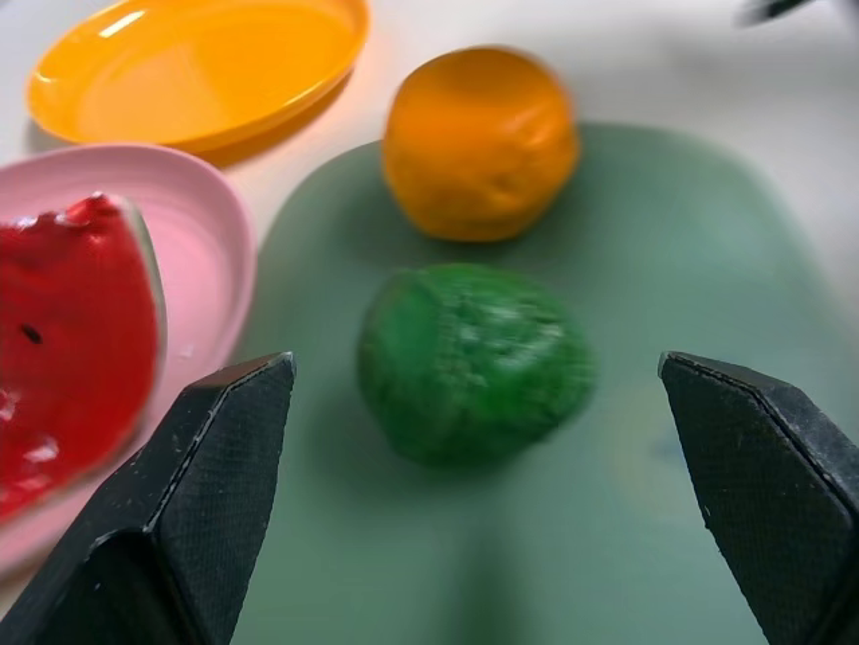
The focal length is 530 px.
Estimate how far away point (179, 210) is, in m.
0.23
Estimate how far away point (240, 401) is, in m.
0.08
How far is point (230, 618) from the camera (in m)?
0.07
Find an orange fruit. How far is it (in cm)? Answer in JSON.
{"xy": [481, 148], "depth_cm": 16.8}
